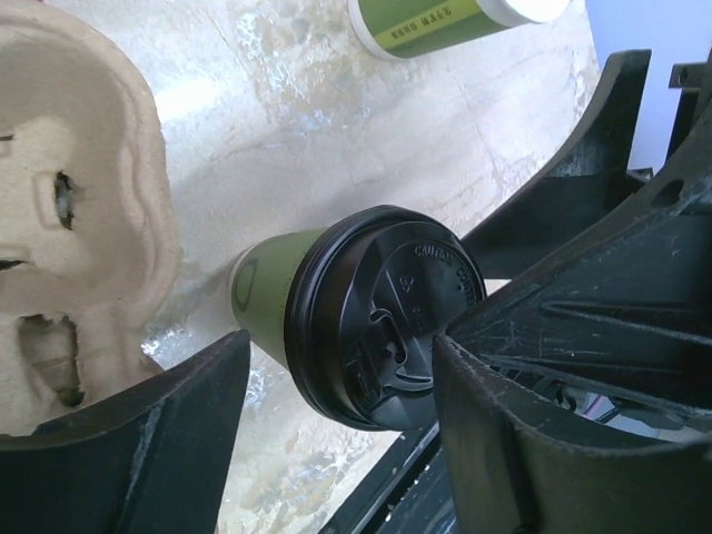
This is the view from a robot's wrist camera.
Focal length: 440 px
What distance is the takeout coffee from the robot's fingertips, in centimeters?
1.1cm
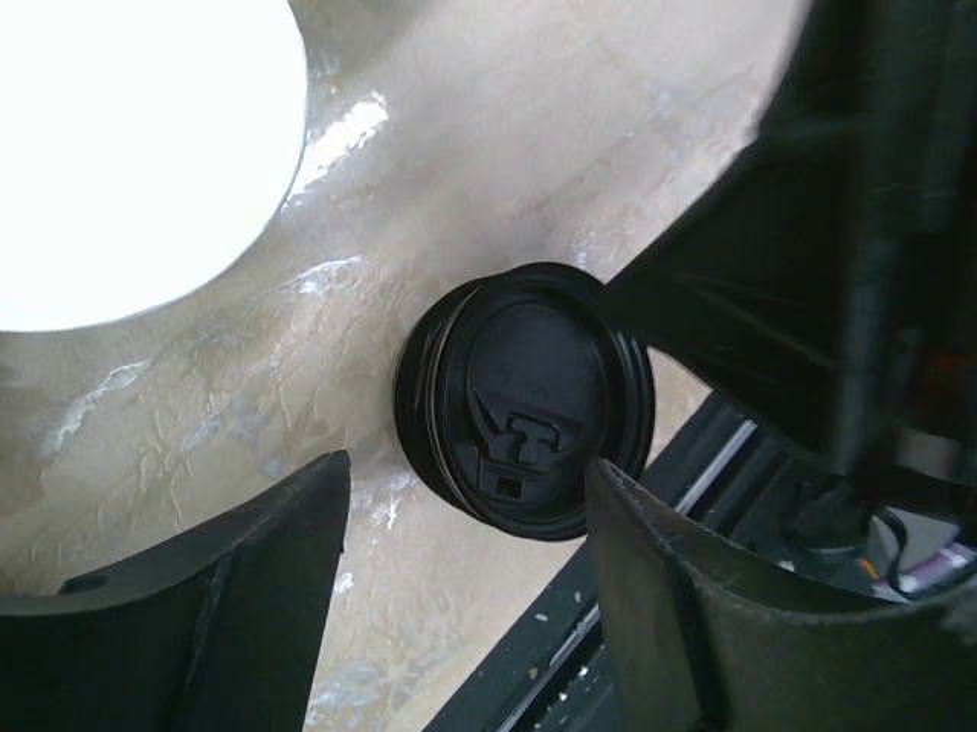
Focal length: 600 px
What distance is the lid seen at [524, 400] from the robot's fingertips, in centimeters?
6.6cm
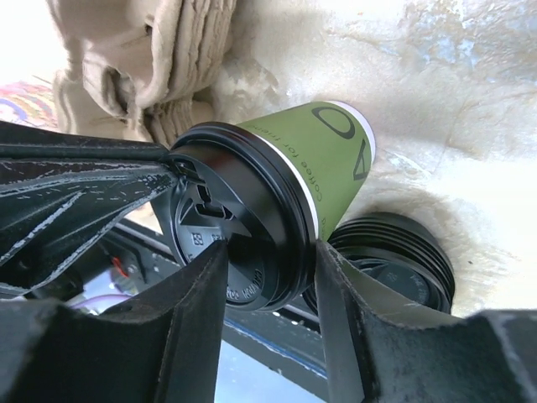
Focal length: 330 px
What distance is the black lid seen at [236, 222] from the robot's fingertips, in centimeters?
2.4cm
